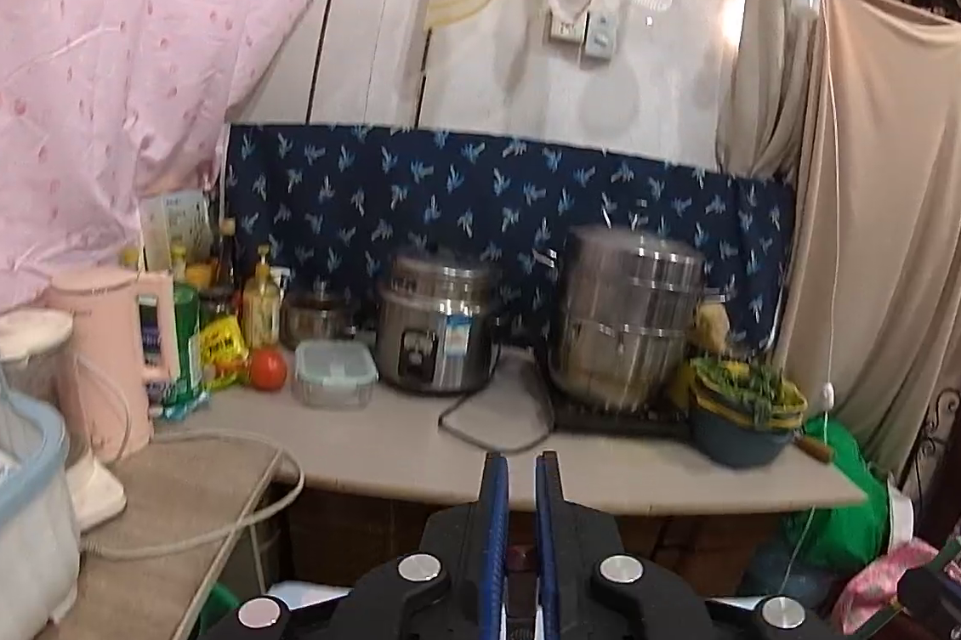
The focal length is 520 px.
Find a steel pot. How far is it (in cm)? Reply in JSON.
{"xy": [436, 302], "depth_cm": 95.9}
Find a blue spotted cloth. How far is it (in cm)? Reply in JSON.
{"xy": [338, 198], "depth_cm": 116.1}
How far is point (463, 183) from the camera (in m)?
1.168
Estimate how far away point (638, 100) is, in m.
1.264
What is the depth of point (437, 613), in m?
0.070
